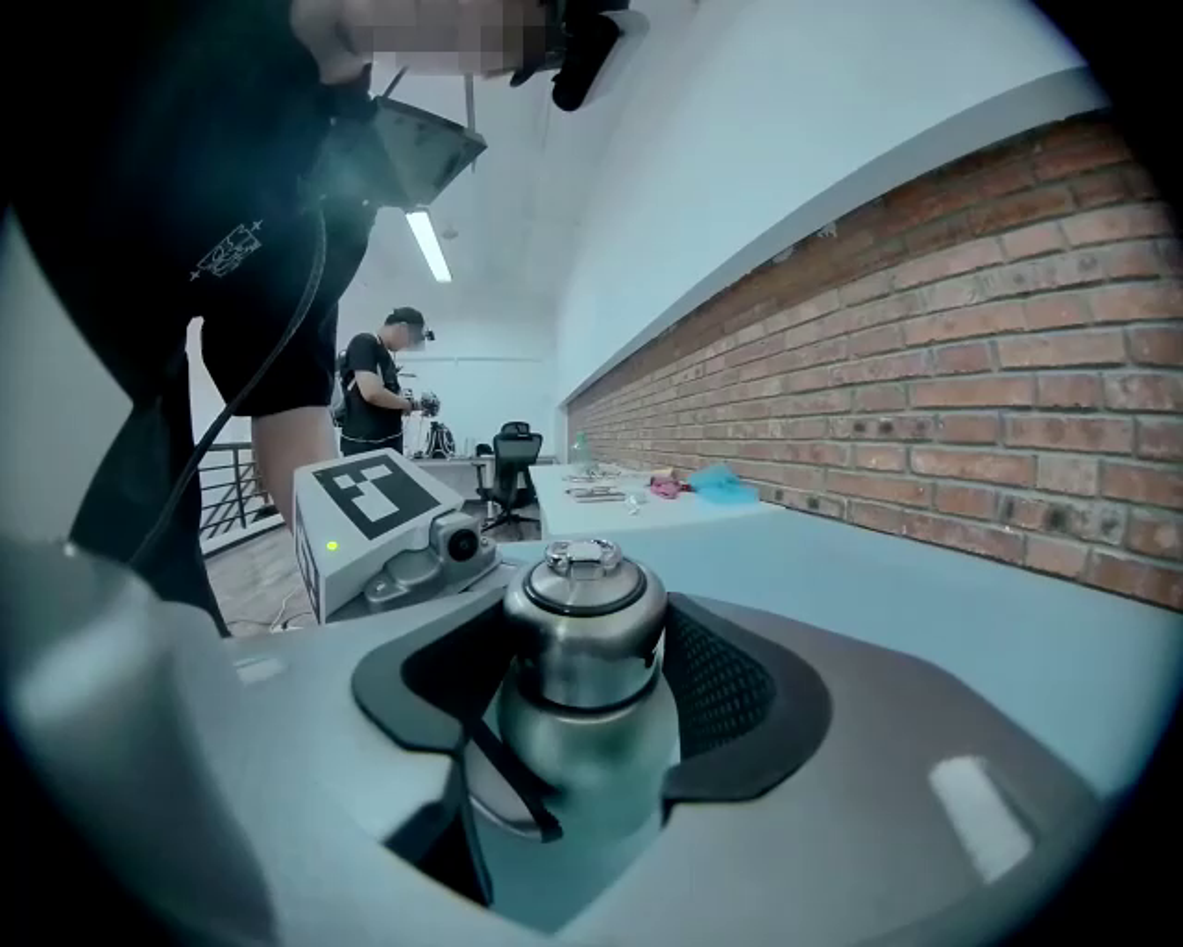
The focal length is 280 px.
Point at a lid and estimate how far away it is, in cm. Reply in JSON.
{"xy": [581, 578], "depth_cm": 8.0}
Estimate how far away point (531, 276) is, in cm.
317.7
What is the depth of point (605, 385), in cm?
205.5
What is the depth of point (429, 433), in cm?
305.9
